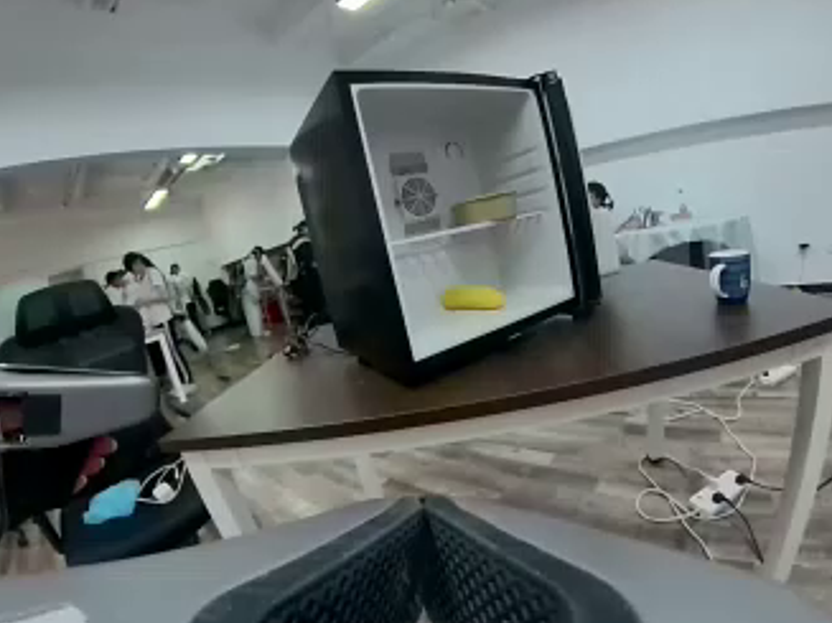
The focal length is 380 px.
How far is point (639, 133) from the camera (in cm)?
292.5
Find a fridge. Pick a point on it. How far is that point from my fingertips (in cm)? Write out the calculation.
Where the fingertips would meet: pixel (400, 479), depth ≈ 10.7 cm
Fridge: pixel (433, 184), depth ≈ 83.6 cm
Forward = object depth - fingertip depth = 83.6 - 10.7 = 72.9 cm
Right of the fingertips ≈ 2.8 cm
Down from the fingertips ≈ -30.9 cm
Distance = √(forward² + right² + down²) = √(72.9² + 2.8² + (-30.9)²) = 79.2 cm
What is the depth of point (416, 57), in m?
3.949
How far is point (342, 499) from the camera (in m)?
1.575
